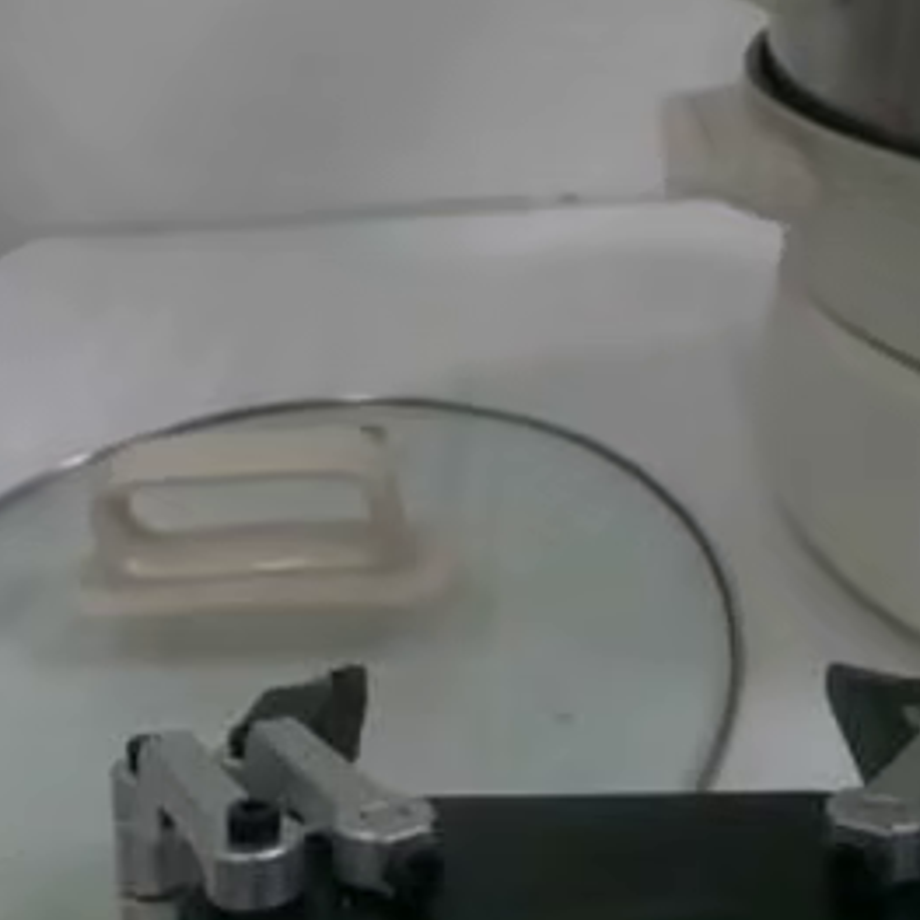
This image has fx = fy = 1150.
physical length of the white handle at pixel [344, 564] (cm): 9.0
